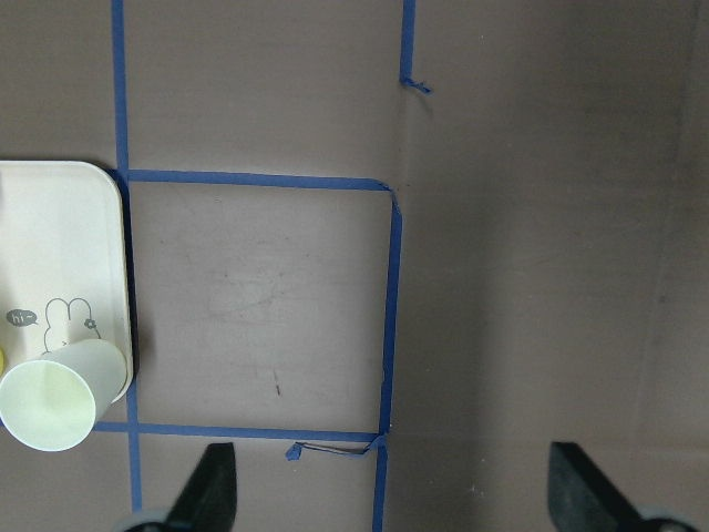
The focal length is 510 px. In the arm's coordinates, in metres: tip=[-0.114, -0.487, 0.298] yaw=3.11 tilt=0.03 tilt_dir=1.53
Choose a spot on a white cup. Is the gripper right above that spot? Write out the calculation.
White cup: pixel (55, 396)
Spot straight below the gripper: (373, 283)
Gap right in the image ≈ -0.281 m
Gap up in the image ≈ -0.090 m
Image right, in the arm's axes = (cos(yaw), sin(yaw)) = (cos(3.11), sin(3.11)) = (-1.000, 0.032)
Image up, in the arm's axes = (-sin(yaw), cos(yaw)) = (-0.032, -1.000)
Move = gap right × image right + gap up × image up = -0.281 × (-1.000, 0.032) + (-0.090) × (-0.032, -1.000) = (0.284, 0.081) m
Goal = tip + move = (-0.114, -0.487) + (0.284, 0.081) = (0.170, -0.406) m
Length of the move = √(0.284² + 0.081²) = 0.295 m
Lined up (within 0.02 m)? 0.295 ≥ 0.02, so no
